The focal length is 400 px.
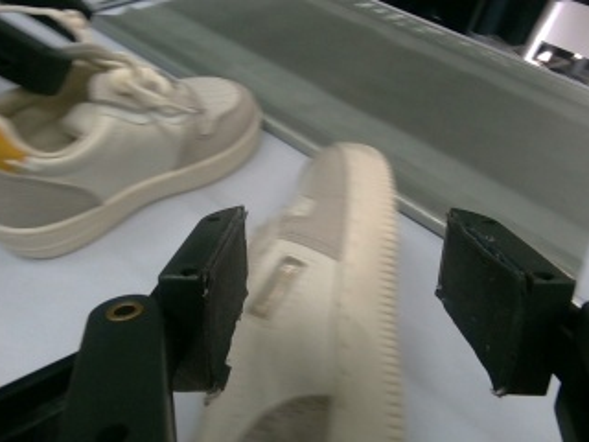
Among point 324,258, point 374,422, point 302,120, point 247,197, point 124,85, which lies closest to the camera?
point 374,422

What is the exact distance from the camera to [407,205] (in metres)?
0.243

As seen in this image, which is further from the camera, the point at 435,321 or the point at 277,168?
the point at 277,168

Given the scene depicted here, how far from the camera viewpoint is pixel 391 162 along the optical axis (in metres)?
0.272

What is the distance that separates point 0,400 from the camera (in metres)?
0.059

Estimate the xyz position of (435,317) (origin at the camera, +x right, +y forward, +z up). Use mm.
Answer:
(71, 198, -48)

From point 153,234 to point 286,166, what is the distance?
0.311 ft

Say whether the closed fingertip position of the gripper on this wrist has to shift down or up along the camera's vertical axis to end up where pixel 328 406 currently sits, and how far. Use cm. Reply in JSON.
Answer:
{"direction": "down", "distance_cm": 4.3}

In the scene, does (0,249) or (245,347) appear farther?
(0,249)

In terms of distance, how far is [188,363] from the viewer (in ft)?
0.243

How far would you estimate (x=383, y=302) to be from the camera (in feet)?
0.416

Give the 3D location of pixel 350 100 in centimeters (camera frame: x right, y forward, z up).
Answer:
(4.5, 31.8, 9.6)

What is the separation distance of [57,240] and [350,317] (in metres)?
0.148

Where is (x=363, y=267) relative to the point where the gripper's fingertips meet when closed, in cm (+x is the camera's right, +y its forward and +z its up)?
(1.1, 1.8, -0.9)

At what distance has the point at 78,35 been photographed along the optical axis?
0.221 metres

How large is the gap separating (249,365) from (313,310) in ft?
0.080

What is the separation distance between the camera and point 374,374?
11.2 cm

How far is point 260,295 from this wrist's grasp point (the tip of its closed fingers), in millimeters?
31

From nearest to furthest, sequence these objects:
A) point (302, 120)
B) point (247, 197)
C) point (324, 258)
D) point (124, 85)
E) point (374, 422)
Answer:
point (374, 422) < point (324, 258) < point (124, 85) < point (247, 197) < point (302, 120)

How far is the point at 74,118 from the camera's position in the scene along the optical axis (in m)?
0.188

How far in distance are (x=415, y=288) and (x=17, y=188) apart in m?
0.190

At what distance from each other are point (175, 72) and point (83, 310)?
0.208m

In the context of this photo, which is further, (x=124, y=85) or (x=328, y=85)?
(x=328, y=85)

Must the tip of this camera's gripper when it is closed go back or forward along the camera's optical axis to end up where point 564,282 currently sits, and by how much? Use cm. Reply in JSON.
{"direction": "back", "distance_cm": 4.6}

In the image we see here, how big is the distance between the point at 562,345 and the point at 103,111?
0.609ft

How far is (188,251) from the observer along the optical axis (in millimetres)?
79

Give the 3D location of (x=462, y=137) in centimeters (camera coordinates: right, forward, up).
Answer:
(12.9, 30.2, 6.4)
